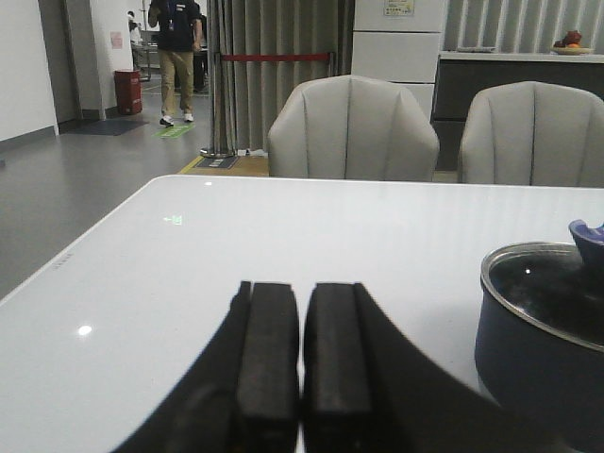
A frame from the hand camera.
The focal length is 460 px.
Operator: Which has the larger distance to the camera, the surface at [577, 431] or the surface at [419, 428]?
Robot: The surface at [577, 431].
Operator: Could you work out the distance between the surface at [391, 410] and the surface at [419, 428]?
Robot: 6 millimeters.
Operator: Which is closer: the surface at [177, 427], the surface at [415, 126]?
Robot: The surface at [177, 427].
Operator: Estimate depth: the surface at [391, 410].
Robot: 69 millimeters.
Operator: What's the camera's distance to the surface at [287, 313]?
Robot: 100 millimeters.
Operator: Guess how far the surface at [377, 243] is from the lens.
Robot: 651 millimeters.
